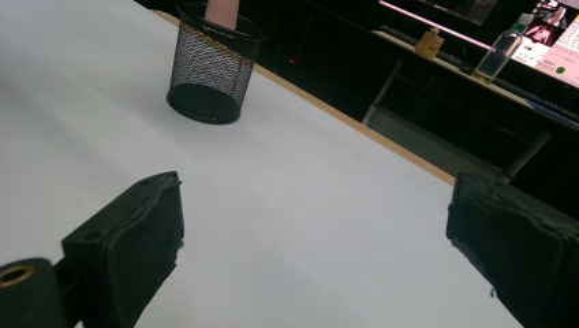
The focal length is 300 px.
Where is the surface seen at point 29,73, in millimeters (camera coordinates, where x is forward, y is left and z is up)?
(270, 238, 83)

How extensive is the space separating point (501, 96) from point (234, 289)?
1.114 meters

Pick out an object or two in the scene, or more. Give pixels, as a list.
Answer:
- mesh cup (213, 69)
- pink handle (221, 12)

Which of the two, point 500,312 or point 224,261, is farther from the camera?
point 500,312

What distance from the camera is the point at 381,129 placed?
1.732 metres

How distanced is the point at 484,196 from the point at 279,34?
1.757 m

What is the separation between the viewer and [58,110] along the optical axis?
9.64 inches

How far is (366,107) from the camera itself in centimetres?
170.2

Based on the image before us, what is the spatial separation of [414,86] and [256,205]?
5.207 ft

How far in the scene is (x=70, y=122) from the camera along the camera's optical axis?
0.238 metres

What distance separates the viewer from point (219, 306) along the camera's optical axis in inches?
6.40

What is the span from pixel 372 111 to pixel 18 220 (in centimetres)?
167.5

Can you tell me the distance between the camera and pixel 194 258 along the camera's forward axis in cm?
18.1

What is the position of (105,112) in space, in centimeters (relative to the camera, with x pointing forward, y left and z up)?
(26.5, 16.4, 4.6)

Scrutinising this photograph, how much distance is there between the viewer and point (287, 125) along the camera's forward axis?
0.379 metres

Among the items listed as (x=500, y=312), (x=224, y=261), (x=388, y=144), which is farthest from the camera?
(x=388, y=144)

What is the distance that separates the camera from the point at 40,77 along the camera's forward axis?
27.1 centimetres

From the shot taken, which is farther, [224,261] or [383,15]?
[383,15]
